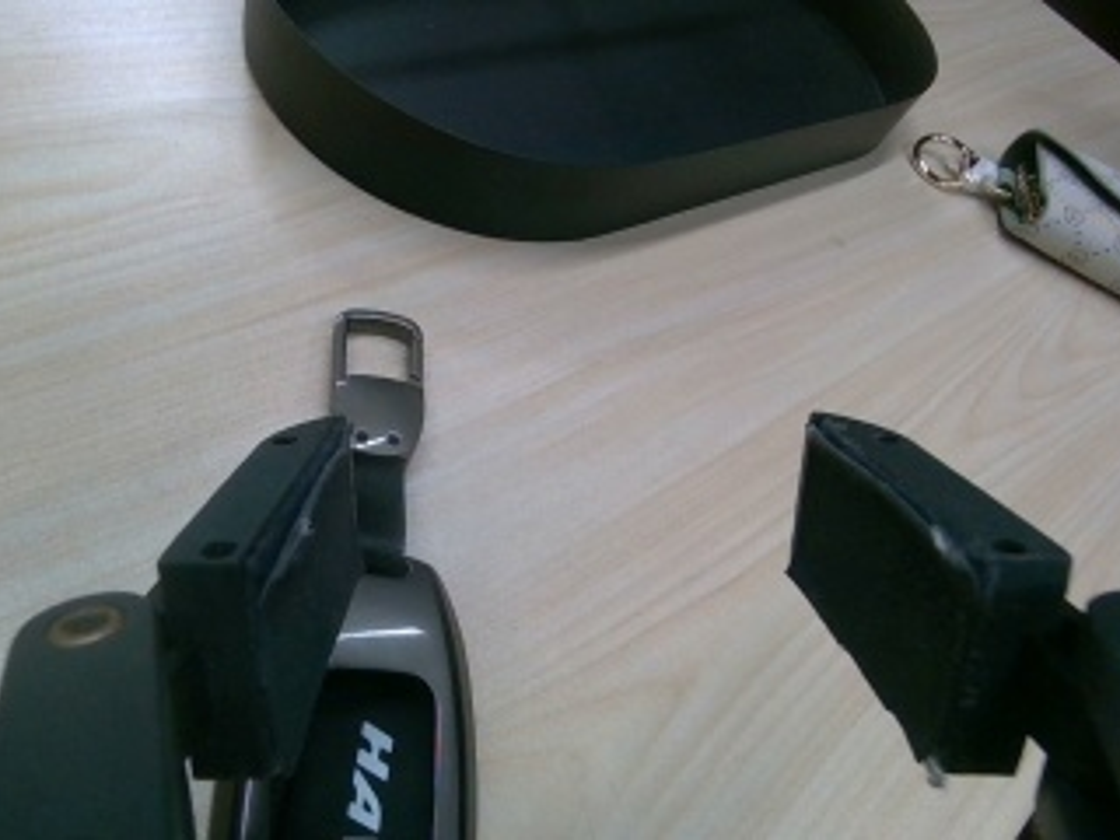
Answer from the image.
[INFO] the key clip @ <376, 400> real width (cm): 2.0
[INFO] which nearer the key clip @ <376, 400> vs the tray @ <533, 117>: key clip
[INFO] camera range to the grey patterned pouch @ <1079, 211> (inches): 11.9
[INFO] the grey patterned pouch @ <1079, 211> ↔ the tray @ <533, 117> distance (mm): 227
